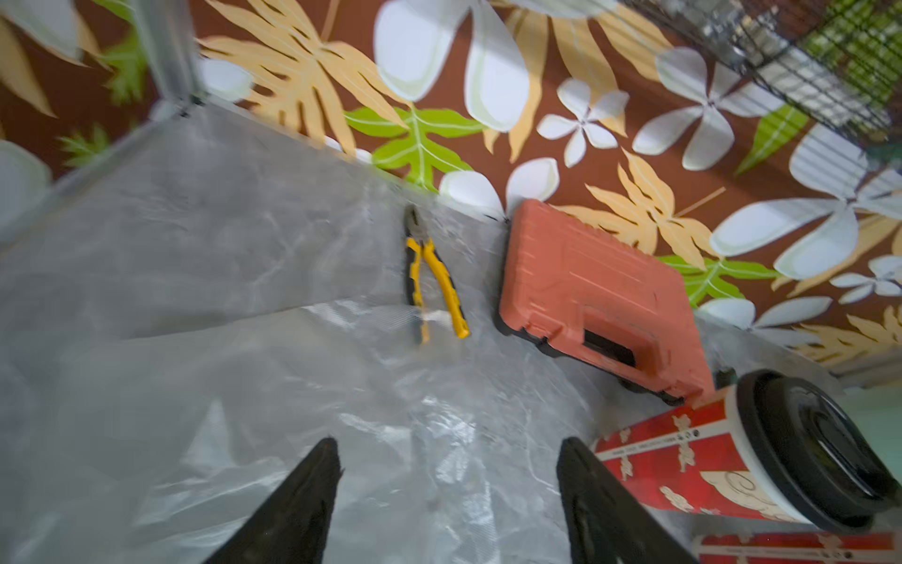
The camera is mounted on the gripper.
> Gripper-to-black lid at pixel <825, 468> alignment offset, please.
right: 20.7 cm, down: 7.7 cm
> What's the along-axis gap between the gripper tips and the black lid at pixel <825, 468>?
4.9 cm
